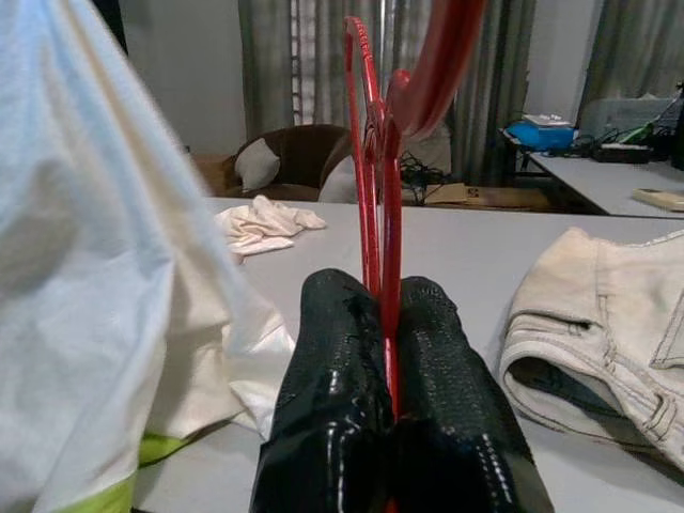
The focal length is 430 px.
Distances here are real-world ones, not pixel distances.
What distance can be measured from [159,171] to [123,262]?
65 mm

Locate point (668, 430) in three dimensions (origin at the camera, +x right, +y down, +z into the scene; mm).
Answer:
(203, 110, 270)

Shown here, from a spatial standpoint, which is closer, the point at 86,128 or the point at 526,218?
the point at 86,128

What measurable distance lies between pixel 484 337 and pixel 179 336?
11.03 inches

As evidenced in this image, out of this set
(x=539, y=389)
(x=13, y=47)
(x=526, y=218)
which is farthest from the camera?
(x=526, y=218)

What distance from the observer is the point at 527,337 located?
0.324m

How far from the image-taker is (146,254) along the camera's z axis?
27.9 cm

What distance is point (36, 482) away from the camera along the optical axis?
254mm

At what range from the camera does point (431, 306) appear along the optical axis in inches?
3.18

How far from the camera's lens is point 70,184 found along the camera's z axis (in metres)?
0.255

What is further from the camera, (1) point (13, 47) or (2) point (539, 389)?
(2) point (539, 389)

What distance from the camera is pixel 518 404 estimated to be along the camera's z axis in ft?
1.021

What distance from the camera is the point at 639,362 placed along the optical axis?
0.337 metres

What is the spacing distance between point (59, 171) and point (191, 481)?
0.205m

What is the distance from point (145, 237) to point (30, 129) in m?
0.085

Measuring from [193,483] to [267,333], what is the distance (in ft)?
0.352

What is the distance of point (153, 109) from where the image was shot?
26.5 centimetres

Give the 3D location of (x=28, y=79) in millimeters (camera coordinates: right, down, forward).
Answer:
(-176, -98, 236)

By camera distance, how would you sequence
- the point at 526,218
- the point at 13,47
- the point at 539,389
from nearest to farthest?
the point at 13,47
the point at 539,389
the point at 526,218

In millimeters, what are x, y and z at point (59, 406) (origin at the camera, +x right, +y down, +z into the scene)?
(-180, 95, 268)

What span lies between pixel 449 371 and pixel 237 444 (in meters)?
0.274

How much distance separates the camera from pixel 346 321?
0.072 m
